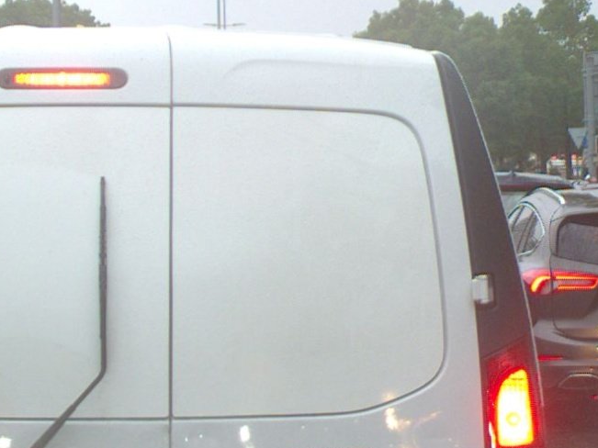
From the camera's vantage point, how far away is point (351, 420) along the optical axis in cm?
549

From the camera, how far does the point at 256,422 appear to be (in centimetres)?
548

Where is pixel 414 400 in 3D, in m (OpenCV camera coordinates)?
(0.20, 0.31, 5.51)

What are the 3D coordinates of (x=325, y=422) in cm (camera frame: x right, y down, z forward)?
(5, 34, 549)

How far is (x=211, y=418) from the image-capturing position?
5481 millimetres

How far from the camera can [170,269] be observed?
548 cm

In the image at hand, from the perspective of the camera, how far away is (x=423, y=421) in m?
5.51

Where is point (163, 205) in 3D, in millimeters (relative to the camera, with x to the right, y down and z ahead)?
(-238, -32, 5499)

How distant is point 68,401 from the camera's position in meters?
5.48

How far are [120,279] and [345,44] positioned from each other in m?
0.57

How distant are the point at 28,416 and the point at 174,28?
72cm

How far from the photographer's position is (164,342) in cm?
547

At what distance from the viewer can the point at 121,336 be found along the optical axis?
5.48 metres

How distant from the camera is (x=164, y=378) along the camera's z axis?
546 centimetres

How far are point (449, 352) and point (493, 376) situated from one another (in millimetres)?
98
